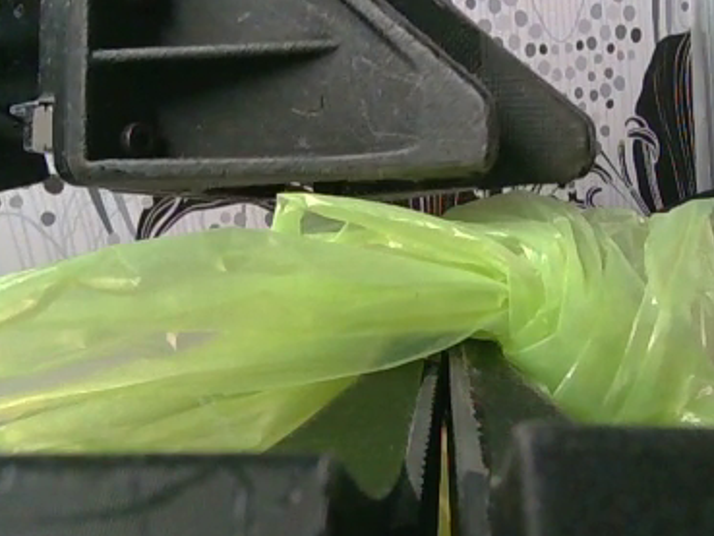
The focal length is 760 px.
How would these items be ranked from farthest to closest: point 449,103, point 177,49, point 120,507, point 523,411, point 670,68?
point 670,68 > point 177,49 > point 449,103 > point 523,411 > point 120,507

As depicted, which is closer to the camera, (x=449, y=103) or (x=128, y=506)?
(x=128, y=506)

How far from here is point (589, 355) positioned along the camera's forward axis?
110 millimetres

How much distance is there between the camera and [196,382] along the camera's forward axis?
0.380ft

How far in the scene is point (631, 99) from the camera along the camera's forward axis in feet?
2.542

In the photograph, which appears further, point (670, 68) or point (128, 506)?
point (670, 68)

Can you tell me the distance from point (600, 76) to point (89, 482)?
2.623 ft

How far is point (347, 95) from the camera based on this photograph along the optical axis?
4.60 inches

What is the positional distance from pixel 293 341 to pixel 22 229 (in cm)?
59.6

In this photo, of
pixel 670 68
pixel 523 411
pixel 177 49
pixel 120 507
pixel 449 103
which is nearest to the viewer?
pixel 120 507

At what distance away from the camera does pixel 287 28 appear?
12.1 cm

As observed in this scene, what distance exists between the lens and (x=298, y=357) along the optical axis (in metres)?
0.113

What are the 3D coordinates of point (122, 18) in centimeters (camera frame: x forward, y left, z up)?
(13.3, 4.1, 4.4)

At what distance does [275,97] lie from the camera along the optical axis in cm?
12.5

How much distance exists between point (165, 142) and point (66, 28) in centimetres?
2.5

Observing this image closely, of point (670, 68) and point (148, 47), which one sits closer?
point (148, 47)

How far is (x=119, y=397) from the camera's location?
0.390 feet

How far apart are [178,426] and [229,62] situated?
59mm

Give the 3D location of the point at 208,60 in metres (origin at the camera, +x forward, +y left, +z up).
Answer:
(0.130, 0.025, 0.036)

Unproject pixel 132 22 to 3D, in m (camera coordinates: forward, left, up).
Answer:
(0.134, 0.039, 0.043)

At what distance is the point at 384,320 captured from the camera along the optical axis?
112mm

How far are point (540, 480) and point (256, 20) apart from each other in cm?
10.7
